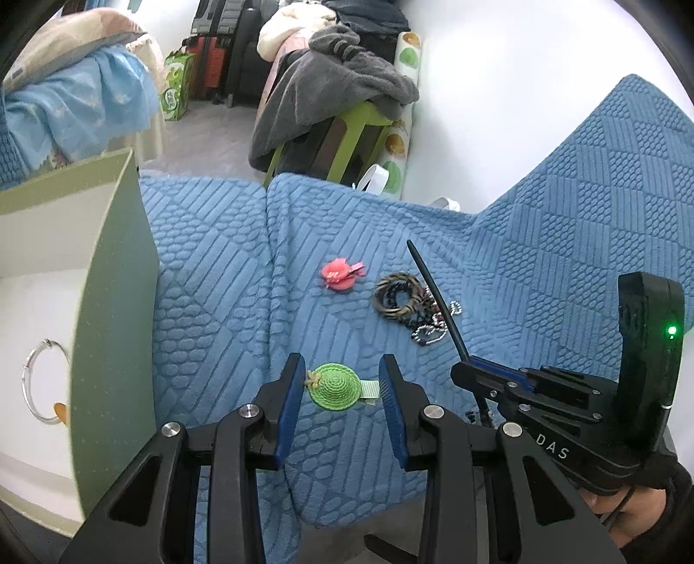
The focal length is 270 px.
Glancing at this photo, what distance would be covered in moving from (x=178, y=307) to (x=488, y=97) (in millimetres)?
762

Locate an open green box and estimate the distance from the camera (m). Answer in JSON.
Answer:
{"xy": [113, 313], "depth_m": 0.087}

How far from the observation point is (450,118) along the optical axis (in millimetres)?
605

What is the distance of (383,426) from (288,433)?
0.457ft

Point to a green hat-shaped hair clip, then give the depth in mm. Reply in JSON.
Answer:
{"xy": [336, 385], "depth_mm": 121}

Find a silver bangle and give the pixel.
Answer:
(45, 382)

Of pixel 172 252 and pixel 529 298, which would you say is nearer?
pixel 172 252

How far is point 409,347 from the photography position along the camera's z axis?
9.59 inches

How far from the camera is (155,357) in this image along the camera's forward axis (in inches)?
6.01

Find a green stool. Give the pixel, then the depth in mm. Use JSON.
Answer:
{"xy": [347, 145], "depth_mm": 640}

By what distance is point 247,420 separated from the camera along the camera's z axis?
2.78 inches

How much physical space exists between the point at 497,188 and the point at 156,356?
2.122 ft

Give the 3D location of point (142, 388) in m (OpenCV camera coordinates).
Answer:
(-0.115, 0.056, 0.115)

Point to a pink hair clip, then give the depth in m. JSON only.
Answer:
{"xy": [341, 273], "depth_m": 0.230}

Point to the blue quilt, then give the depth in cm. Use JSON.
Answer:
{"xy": [541, 242], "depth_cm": 32.0}

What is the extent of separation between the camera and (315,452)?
16.0 cm

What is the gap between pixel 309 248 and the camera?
0.253m

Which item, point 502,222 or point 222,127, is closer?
point 502,222

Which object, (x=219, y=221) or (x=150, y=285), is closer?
(x=150, y=285)

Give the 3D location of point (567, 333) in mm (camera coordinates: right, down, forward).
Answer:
(320, 61, 274)

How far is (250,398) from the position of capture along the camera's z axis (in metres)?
0.159

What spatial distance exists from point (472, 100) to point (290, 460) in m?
0.818

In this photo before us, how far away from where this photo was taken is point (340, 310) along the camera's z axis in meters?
0.232
